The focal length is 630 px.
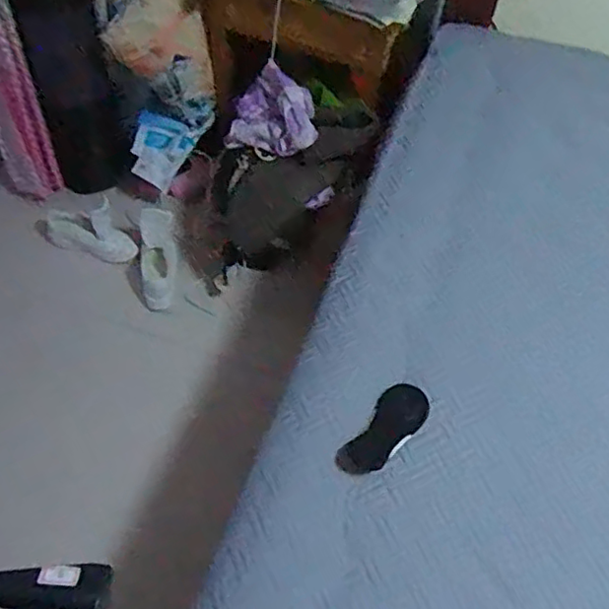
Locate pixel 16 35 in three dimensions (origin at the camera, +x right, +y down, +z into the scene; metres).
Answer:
(-0.775, -0.722, 1.694)

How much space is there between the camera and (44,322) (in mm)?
1806

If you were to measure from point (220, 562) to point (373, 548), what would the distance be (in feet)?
0.781

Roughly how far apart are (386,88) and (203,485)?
122.7 cm

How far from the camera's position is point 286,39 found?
5.298 ft

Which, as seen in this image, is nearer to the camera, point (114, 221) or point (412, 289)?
point (412, 289)

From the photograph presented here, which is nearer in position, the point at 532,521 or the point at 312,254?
the point at 532,521

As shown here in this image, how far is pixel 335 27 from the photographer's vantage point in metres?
1.605

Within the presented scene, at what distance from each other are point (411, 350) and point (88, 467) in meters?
1.043

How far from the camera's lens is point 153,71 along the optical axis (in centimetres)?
180.4

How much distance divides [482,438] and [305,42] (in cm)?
110.0

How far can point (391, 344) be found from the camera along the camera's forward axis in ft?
3.722

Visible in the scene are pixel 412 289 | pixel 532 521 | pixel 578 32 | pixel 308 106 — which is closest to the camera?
pixel 532 521

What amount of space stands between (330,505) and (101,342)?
1029 mm

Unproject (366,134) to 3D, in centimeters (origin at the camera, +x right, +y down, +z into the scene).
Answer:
(16.9, -46.6, 172.8)

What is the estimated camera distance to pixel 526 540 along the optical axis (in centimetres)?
99.1

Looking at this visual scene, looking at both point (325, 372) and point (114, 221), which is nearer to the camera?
point (325, 372)

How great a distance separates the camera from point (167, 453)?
5.782 feet

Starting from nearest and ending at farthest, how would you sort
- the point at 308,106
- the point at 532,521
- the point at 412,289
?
the point at 532,521, the point at 412,289, the point at 308,106

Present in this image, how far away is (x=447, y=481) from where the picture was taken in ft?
3.342

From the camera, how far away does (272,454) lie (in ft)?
3.319

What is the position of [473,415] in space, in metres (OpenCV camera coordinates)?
(0.293, 0.192, 1.093)

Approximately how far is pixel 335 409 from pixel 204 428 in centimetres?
79.9
